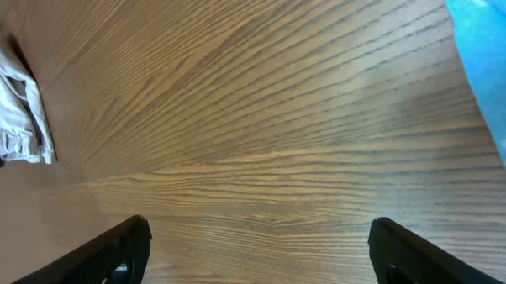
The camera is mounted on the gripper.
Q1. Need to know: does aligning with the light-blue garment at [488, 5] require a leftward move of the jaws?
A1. Nope.

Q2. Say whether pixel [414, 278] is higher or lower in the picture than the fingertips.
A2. Lower.

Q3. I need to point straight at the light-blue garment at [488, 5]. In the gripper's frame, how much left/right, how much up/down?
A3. Right: 0.12 metres / up: 0.07 metres.

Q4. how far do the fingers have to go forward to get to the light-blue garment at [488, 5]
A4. 0.09 metres.

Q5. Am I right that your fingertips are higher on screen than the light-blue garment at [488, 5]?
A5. Nope.

